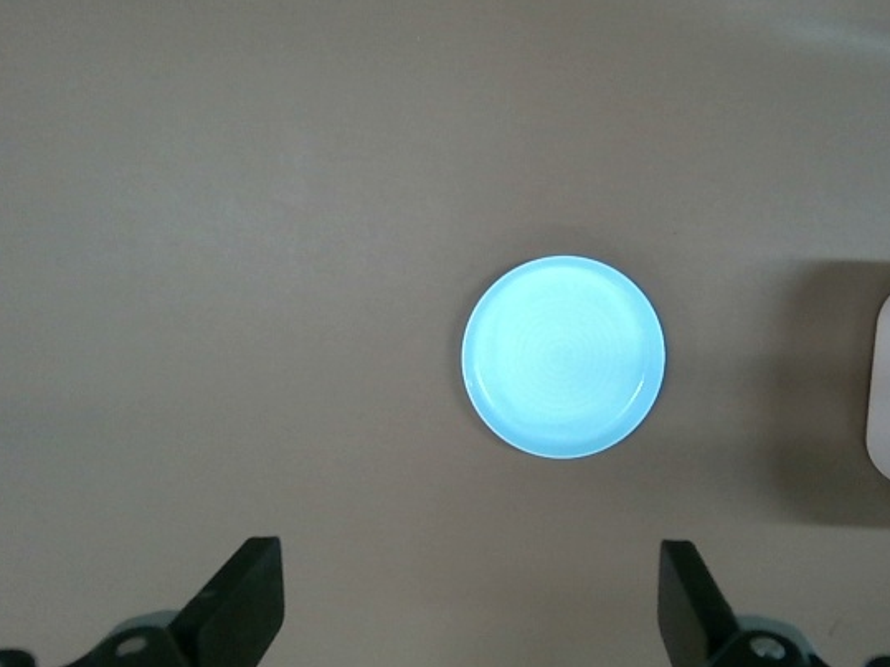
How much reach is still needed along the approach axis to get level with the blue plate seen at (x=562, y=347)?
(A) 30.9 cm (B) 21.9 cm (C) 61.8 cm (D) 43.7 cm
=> (D) 43.7 cm
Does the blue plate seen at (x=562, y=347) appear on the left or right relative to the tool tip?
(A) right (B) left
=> (A) right
